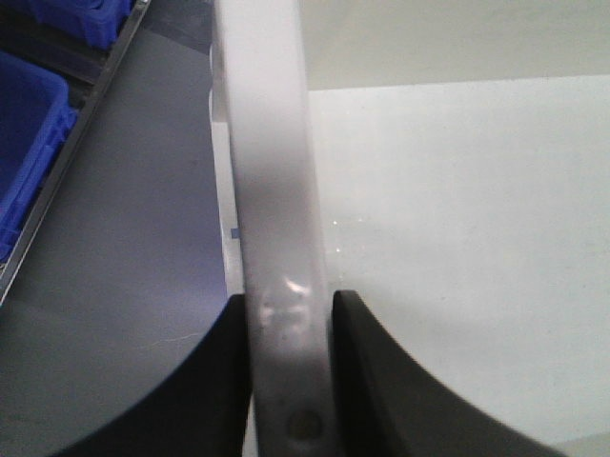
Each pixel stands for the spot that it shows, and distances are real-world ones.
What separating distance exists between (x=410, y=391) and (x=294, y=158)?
0.158 ft

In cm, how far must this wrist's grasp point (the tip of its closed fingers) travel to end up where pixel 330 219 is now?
20.2

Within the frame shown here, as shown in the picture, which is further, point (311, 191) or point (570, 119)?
point (570, 119)

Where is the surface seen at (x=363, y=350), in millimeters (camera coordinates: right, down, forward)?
(13, 27, 90)

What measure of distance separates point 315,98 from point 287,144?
241 millimetres

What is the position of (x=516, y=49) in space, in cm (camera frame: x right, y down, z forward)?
(14.0, -9.9, 29.8)

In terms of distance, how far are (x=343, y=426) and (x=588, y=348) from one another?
0.311 metres

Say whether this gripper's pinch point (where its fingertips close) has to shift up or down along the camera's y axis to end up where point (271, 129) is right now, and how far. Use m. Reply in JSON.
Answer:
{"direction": "up", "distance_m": 0.046}

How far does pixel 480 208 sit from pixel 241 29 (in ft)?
0.912

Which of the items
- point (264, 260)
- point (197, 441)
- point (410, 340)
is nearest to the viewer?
point (197, 441)

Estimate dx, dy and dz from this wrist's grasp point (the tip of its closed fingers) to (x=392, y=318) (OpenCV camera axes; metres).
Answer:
(0.066, 0.044, 0.195)

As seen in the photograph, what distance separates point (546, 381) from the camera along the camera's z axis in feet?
1.070

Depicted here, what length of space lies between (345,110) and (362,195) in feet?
0.199

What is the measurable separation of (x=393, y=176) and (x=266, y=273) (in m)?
0.249

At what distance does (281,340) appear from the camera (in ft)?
0.303

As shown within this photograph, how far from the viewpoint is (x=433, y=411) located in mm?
70

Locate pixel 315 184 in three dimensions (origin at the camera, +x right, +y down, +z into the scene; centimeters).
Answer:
(0.4, -0.5, 9.5)

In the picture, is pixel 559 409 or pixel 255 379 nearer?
pixel 255 379

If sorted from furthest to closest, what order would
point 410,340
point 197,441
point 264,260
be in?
point 410,340, point 264,260, point 197,441

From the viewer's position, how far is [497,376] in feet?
1.051

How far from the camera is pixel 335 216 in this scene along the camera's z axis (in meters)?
0.320

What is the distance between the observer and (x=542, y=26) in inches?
10.86

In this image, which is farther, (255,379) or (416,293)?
(416,293)

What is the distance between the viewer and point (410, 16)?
9.67 inches

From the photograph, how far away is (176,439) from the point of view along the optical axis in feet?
0.201

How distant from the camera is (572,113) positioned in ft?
1.149

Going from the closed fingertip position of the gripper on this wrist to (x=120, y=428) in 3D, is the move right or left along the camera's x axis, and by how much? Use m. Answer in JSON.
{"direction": "left", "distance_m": 0.024}
